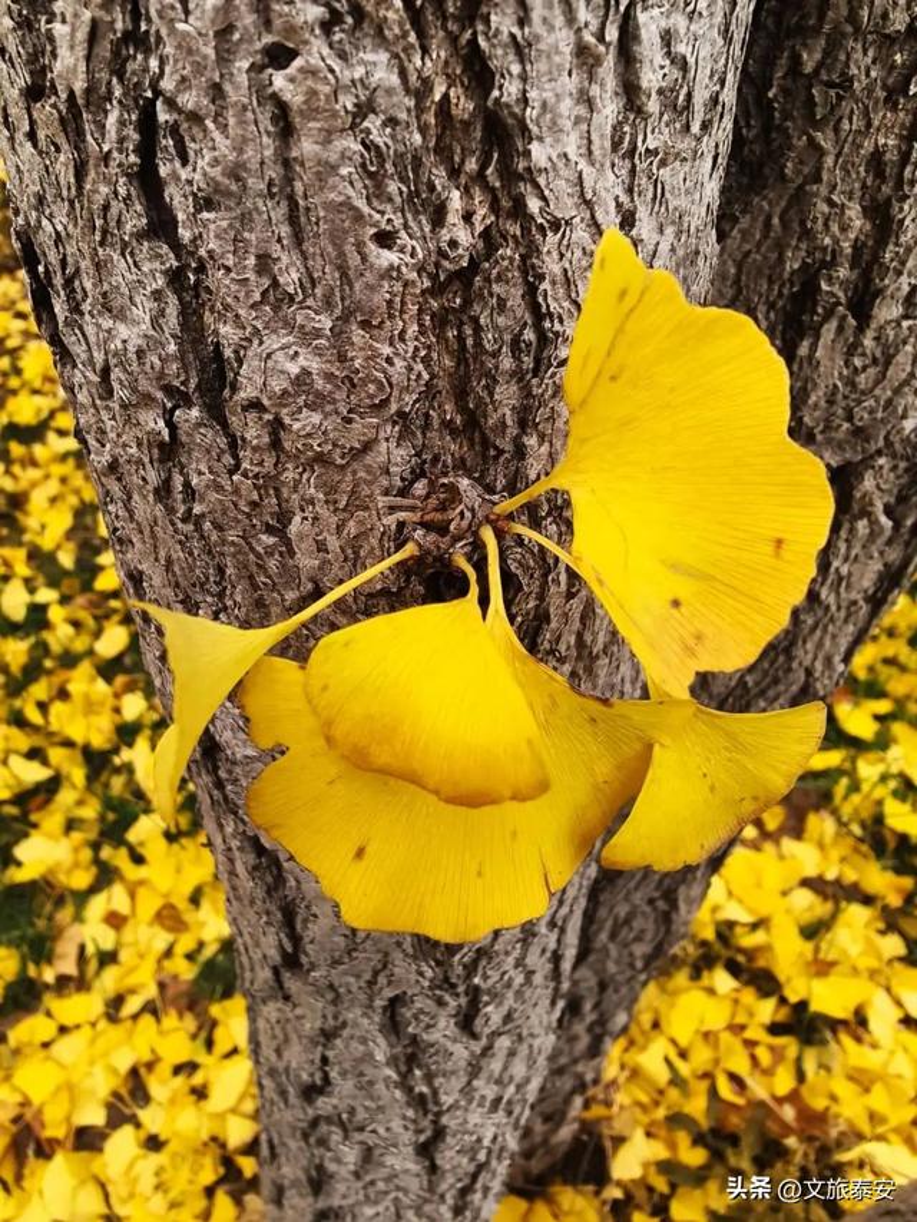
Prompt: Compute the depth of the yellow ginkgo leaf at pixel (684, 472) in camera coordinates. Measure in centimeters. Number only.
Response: 21

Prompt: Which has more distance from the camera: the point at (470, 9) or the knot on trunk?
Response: knot on trunk

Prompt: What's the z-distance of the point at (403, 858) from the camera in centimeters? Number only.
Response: 23

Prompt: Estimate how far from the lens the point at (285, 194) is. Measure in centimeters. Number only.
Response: 22

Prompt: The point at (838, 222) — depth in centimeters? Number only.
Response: 32

